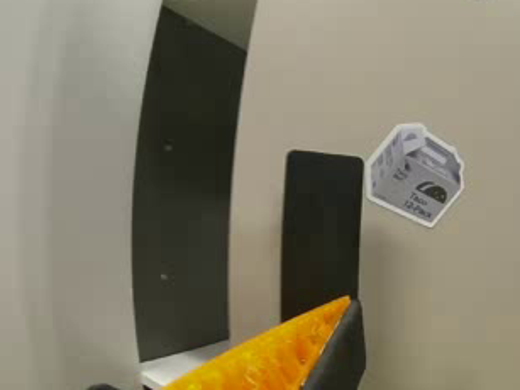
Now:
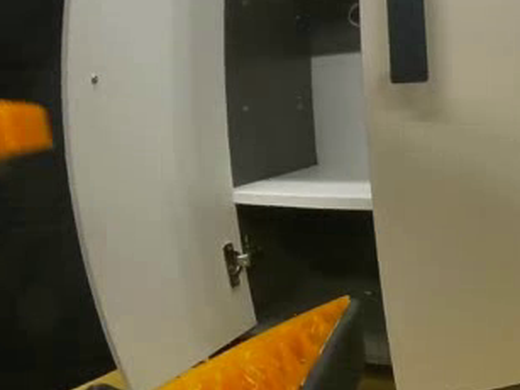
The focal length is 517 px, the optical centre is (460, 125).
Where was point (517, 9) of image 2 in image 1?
[486, 303]
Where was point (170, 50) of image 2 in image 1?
[61, 215]
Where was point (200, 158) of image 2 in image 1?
[100, 340]
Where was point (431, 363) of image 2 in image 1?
out of view
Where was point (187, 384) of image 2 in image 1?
on the gripper
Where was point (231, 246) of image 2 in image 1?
out of view
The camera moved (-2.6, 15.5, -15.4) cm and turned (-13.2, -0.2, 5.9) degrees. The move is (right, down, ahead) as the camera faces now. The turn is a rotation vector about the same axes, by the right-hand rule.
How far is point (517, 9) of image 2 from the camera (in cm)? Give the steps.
Same point in image 1: (486, 303)
Lens distortion: too large to triangulate
Depth: about 42.5 cm
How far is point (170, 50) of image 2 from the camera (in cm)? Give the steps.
Same point in image 1: (61, 215)
Lens distortion: too large to triangulate
Depth: about 54.0 cm
